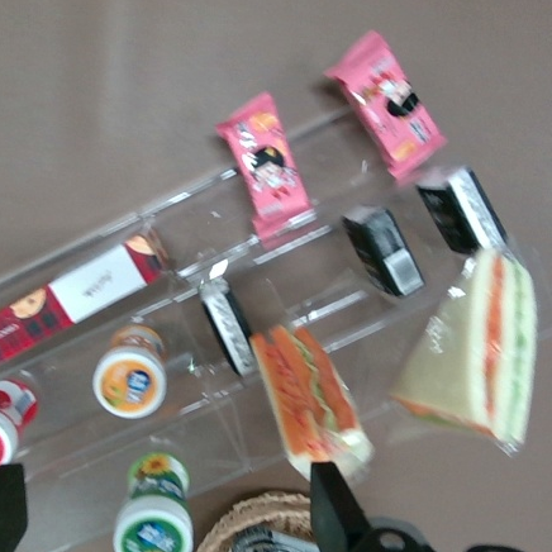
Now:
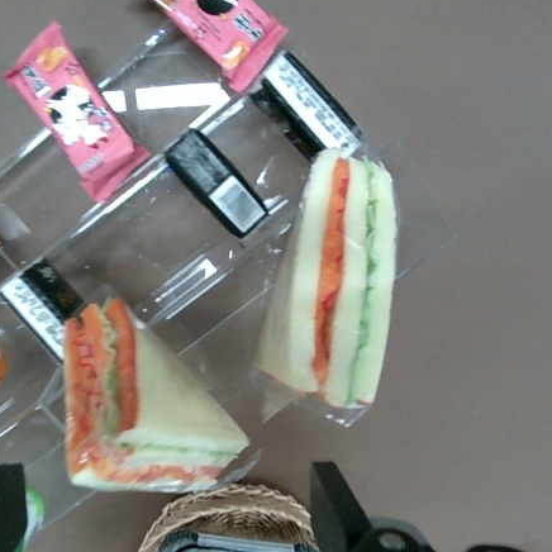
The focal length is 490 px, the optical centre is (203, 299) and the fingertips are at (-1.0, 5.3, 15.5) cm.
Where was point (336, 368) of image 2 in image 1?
[500, 412]
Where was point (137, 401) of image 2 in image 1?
[350, 411]
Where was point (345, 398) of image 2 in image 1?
[505, 434]
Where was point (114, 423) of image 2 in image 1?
[333, 424]
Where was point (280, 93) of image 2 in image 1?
[457, 197]
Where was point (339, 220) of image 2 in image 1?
[497, 303]
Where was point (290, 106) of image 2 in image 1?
[461, 208]
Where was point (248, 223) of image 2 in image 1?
[407, 287]
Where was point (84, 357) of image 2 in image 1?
[281, 368]
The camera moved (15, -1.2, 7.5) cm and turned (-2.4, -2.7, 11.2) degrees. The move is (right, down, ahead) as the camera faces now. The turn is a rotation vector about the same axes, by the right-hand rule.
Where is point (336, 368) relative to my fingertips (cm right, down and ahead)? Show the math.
Match in image 1: (500, 412)
Lens distortion: small
With the camera's turn undone = (500, 412) rotated by (2.4, 2.7, -11.2) degrees = (545, 331)
Parallax in x = 545 - 336 = 209 px
Pixels from centre = 545 - 203 = 342 px
Depth = (focal length · move right - pixels from centre · move ahead) / parallax = (490 · 15 - 342 · 7.5) / 209 = (7350 - 2565) / 209 = 4785 / 209 = 22.9 cm
Right of the camera = (x - centre x) · depth / focal length = (336 - 203) · 22.9 / 490 = 6.2 cm
Down from the camera = (y - centre y) · depth / focal length = (368 - 299) · 22.9 / 490 = 3.2 cm
Offset = (right, down, depth) - fingertips = (6.2, 3.2, 22.9) - (-1.0, 5.3, 15.5) = (7.2, -2.1, 7.4) cm
Between the fingers? no
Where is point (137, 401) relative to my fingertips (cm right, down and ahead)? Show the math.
Match in image 1: (350, 411)
Lens distortion: small
With the camera's turn undone = (350, 411) rotated by (2.4, 2.7, -11.2) degrees = (391, 358)
Parallax in x = 391 - 137 = 254 px
Pixels from centre = 391 - 203 = 188 px
Depth = (focal length · move right - pixels from centre · move ahead) / parallax = (490 · 15 - 188 · 7.5) / 254 = (7350 - 1410) / 254 = 5940 / 254 = 23.4 cm
Right of the camera = (x - centre x) · depth / focal length = (137 - 203) · 23.4 / 490 = -3.2 cm
Down from the camera = (y - centre y) · depth / focal length = (401 - 299) · 23.4 / 490 = 4.9 cm
Offset = (right, down, depth) - fingertips = (-3.2, 4.9, 23.4) - (-1.0, 5.3, 15.5) = (-2.2, -0.4, 7.9) cm
Between the fingers? no
